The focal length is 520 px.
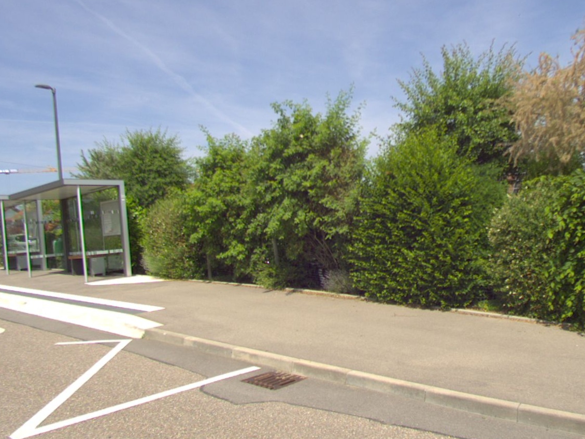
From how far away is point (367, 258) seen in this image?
29.2ft

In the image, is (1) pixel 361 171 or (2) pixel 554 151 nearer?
(2) pixel 554 151

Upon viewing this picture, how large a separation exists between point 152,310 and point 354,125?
4.90 m

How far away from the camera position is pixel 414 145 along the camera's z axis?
9.73 metres

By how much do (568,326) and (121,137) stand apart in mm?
14444

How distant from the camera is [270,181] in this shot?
9921 millimetres

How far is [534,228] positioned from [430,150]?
2.54 m

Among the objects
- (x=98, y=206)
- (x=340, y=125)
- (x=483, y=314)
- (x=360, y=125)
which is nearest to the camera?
(x=483, y=314)

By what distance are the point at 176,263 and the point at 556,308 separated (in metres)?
8.99

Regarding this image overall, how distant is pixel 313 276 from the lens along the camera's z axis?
35.8 ft

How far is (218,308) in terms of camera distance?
8698 millimetres

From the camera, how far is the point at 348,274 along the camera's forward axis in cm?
961

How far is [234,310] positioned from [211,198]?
3654 mm

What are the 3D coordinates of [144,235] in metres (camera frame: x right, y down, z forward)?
(-4.46, 0.47, 16.12)

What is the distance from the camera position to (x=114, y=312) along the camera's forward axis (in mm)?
8785

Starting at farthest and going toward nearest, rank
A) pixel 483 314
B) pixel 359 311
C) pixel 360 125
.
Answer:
pixel 360 125, pixel 359 311, pixel 483 314

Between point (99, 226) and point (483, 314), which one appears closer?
point (483, 314)

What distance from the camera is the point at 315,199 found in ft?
30.7

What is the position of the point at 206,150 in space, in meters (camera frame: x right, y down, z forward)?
(-1.91, -1.50, 11.89)

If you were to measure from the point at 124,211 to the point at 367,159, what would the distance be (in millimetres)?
7919

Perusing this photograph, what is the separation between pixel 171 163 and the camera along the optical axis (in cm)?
1691

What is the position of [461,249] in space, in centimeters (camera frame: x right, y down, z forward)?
(259, 44, 770)

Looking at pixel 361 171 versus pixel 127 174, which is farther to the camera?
pixel 127 174
